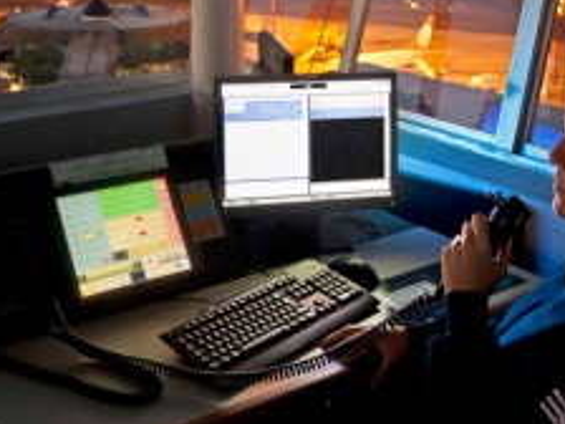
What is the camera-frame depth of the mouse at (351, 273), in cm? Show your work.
Edges: (331, 260), (377, 287)
Physical size parallel to the image plane ~ 14.4 cm
Size in the image = sqrt((377 - 331)**2 + (287 - 260)**2) = 53 px
Focal length ~ 730 px
Depth = focal length * physical size / size in the image = 730 * 14.4 / 53 = 198.3 cm
